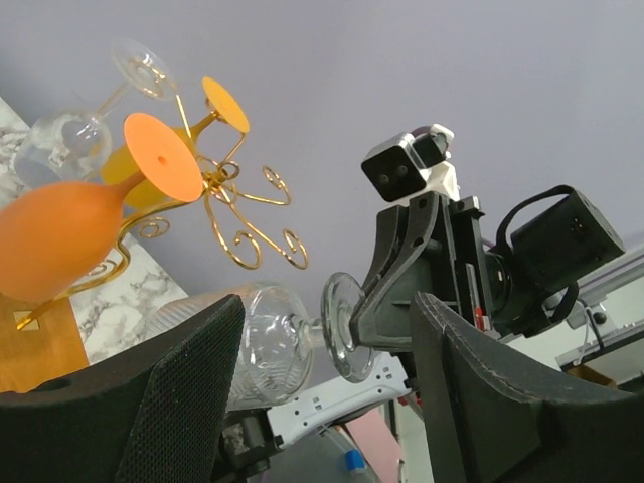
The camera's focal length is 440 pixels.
* **TCP approach offset of the goblet at x=64, y=148:** 26.9 cm
* **L/R of the goblet at x=64, y=148 w.r.t. gripper:** left
